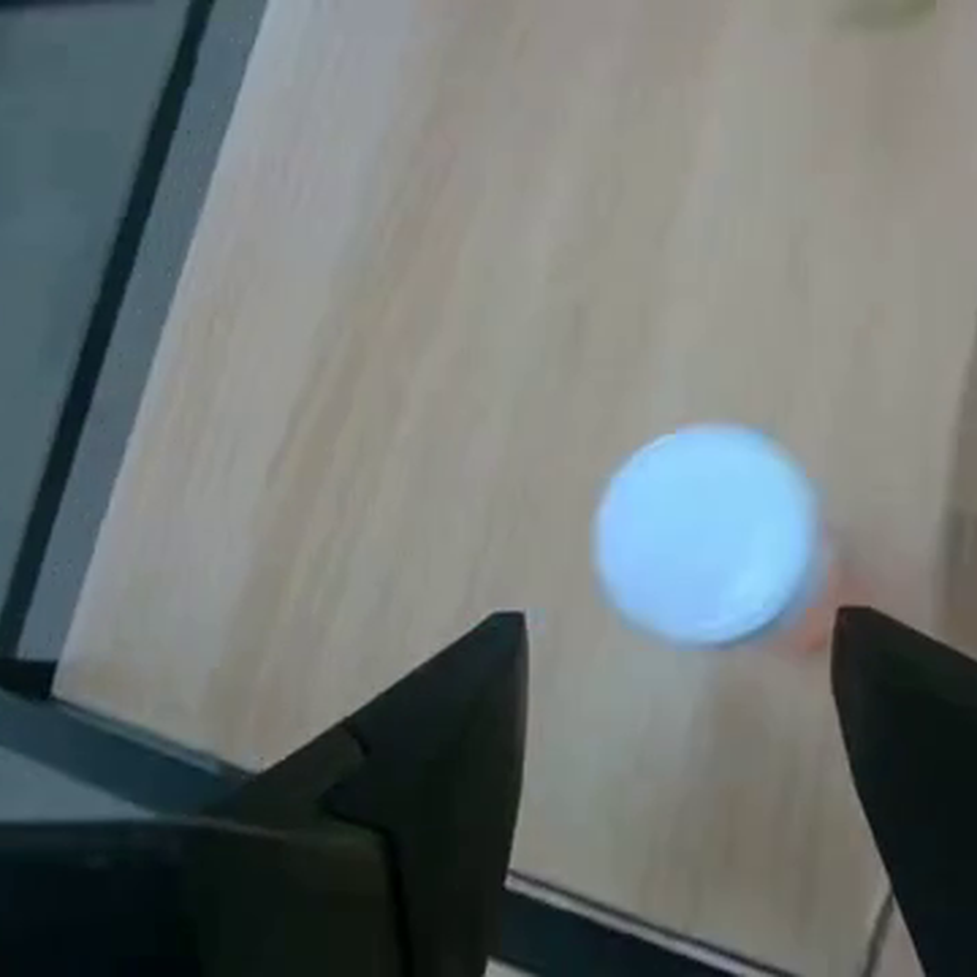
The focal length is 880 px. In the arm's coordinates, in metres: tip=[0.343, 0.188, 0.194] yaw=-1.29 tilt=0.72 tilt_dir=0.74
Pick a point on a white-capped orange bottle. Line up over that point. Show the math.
White-capped orange bottle: at (704, 533)
Spot straight below the gripper: (678, 651)
Gap right in the image ≈ 0.006 m
Gap up in the image ≈ 0.013 m
Image right, in the arm's axes = (cos(yaw), sin(yaw)) = (cos(-1.29), sin(-1.29)) = (0.277, -0.961)
Image up, in the arm's axes = (-sin(yaw), cos(yaw)) = (0.961, 0.277)
Move = gap right * image right + gap up * image up = 0.006 * (0.277, -0.961) + 0.013 * (0.961, 0.277) = (0.014, -0.002) m
Target = tip + move = (0.343, 0.188) + (0.014, -0.002) = (0.357, 0.186) m
Distance to move = sqrt(0.014^2 + (-0.002)^2) = 0.014 m
Lined up to begin with (within 0.02 m)? 0.014 < 0.02, so yes
